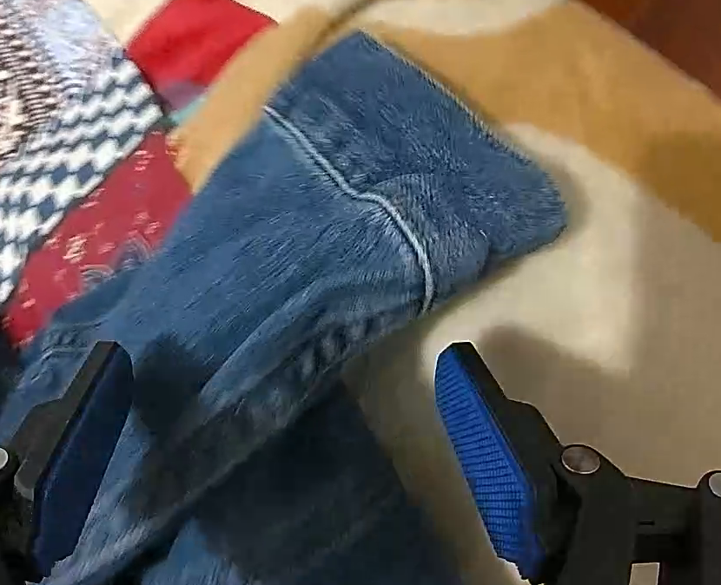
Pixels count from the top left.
Operator: Of the surface at 23,85 and the surface at 17,394, which has the smaller depth?
[A] the surface at 17,394 [B] the surface at 23,85
Robot: A
Operator: Estimate how far the surface at 429,488 lies from the surface at 5,96 in the physical scene.
[A] 274 mm [B] 396 mm [C] 190 mm
Robot: B
Operator: Say the depth of the surface at 5,96.
[A] 164 mm [B] 324 mm
Robot: B
Operator: Please identify which of the surface at 406,365 and the surface at 36,55 is nearest the camera.
[A] the surface at 406,365 [B] the surface at 36,55
Robot: A
